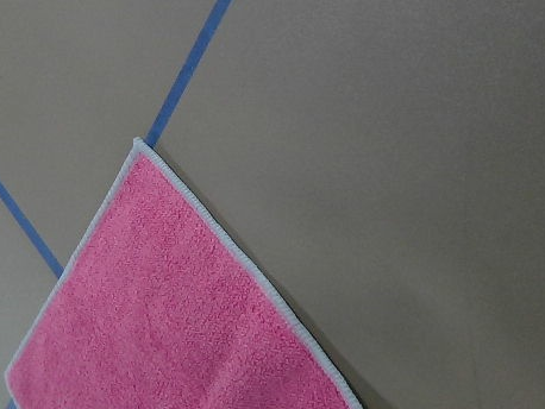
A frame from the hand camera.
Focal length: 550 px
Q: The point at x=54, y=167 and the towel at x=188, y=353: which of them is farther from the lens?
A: the point at x=54, y=167
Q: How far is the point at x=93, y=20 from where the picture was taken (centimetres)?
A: about 38.7 centimetres
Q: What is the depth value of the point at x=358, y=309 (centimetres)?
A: about 26.9 centimetres
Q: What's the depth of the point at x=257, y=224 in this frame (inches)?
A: about 11.9 inches
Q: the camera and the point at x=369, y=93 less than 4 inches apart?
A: nope
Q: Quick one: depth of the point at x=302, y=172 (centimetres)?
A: about 28.7 centimetres
